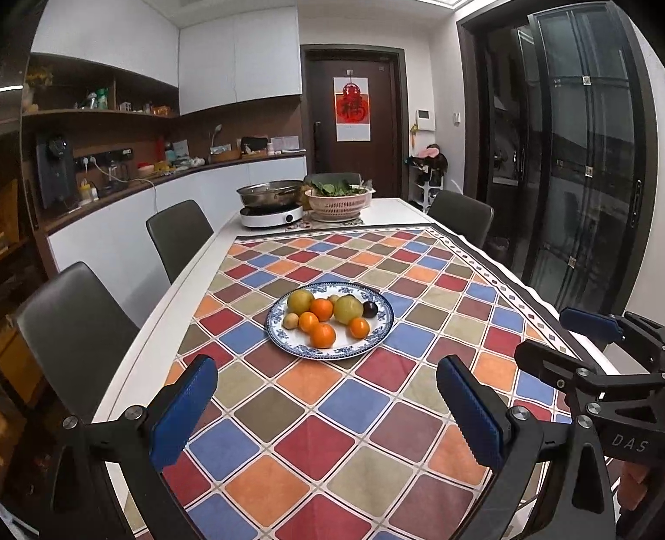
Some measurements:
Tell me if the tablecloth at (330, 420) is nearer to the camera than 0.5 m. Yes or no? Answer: yes
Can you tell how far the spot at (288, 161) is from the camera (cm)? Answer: 196.9 cm
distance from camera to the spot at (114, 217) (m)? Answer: 0.873 m
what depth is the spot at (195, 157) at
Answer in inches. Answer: 80.3 in
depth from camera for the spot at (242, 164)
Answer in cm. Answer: 191.9 cm
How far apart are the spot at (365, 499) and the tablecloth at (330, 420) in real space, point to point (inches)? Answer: 4.3 in
